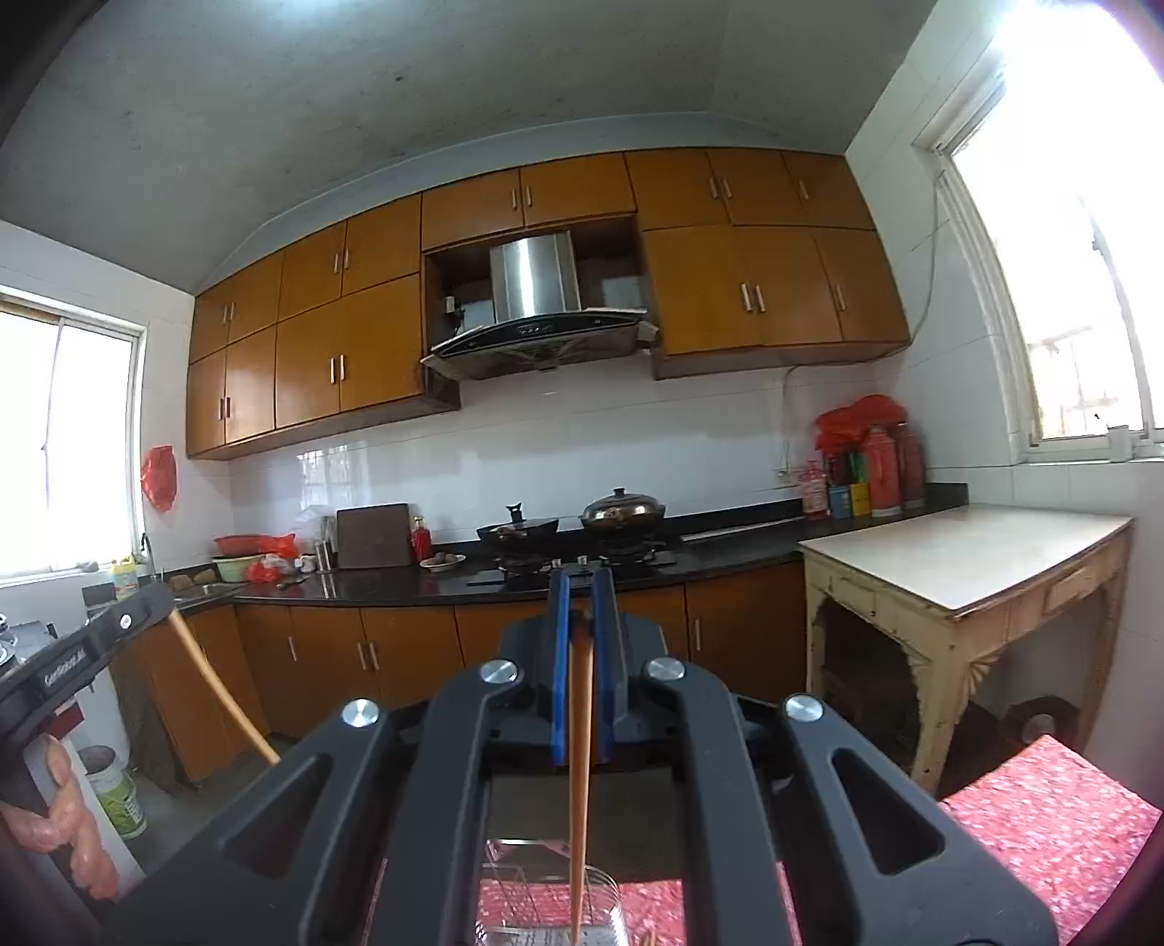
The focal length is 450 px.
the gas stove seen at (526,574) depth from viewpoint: 59 in
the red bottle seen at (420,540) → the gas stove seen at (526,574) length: 25 in
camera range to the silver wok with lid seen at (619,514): 59 in
